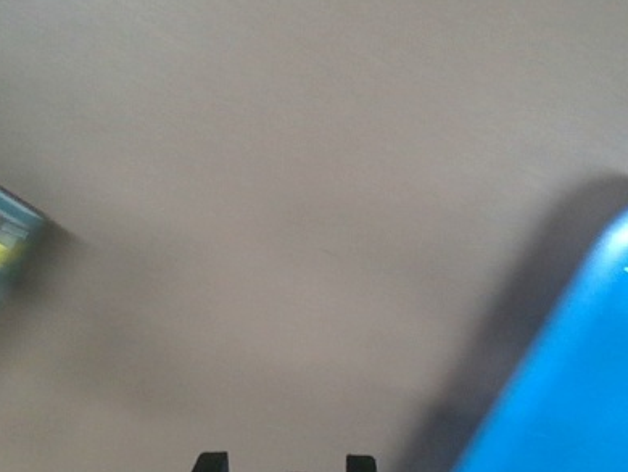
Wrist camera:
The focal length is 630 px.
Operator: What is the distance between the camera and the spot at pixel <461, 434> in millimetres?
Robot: 302
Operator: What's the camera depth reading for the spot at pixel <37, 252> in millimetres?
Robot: 279
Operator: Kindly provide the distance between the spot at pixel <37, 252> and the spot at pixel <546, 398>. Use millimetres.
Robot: 246
